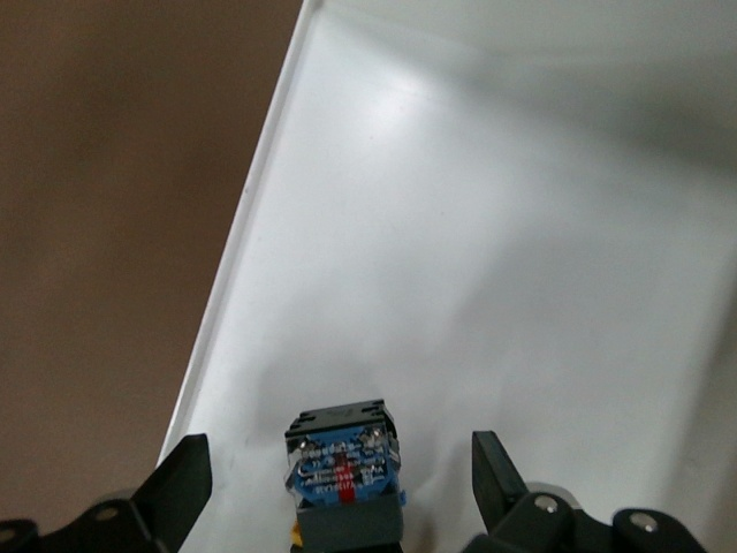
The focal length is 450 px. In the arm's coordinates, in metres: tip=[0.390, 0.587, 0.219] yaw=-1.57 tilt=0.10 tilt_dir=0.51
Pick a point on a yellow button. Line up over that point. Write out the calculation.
Yellow button: pixel (342, 484)
Spot straight below the gripper: (341, 440)
Gap right in the image ~ 0.002 m
Gap up in the image ~ -0.008 m
Image right, in the arm's axes = (cos(yaw), sin(yaw)) = (cos(-1.57), sin(-1.57)) = (0.001, -1.000)
Image up, in the arm's axes = (-sin(yaw), cos(yaw)) = (1.000, 0.001)
Move = gap right * image right + gap up * image up = 0.002 * (0.001, -1.000) + (-0.008) * (1.000, 0.001) = (-0.008, -0.002) m
Goal = tip + move = (0.390, 0.587) + (-0.008, -0.002) = (0.382, 0.585) m
Distance to move = sqrt((-0.008)**2 + (-0.002)**2) = 0.008 m
Lined up to begin with (within 0.02 m)? 0.008 < 0.02, so yes
